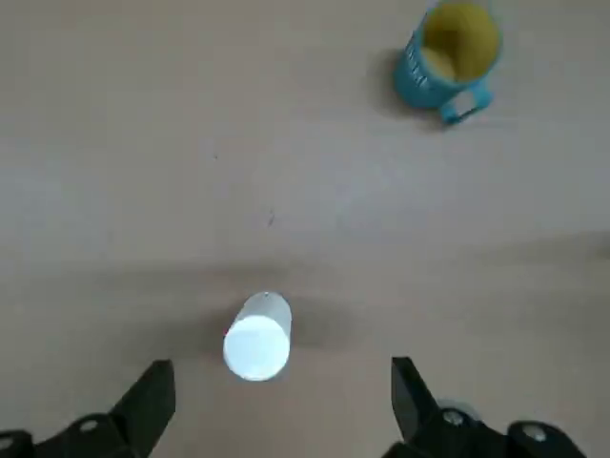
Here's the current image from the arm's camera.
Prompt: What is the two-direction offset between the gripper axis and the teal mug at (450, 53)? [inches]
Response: 6.7 in to the right; 8.8 in up

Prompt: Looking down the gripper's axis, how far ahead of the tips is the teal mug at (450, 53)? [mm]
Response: roughly 287 mm

